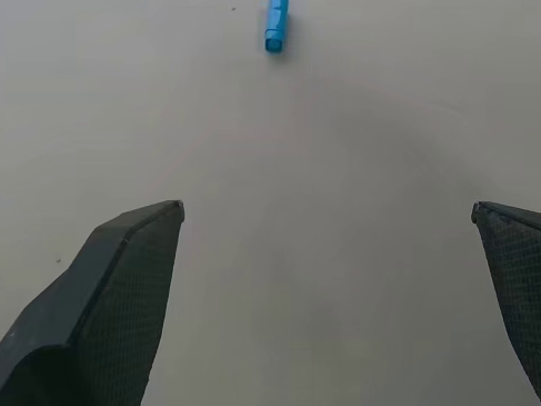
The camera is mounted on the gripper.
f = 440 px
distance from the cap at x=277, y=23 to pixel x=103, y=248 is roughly 7 inches
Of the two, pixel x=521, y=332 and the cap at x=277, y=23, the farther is the cap at x=277, y=23.
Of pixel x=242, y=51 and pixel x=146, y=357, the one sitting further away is pixel x=242, y=51.
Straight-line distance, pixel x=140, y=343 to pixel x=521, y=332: 3 inches.
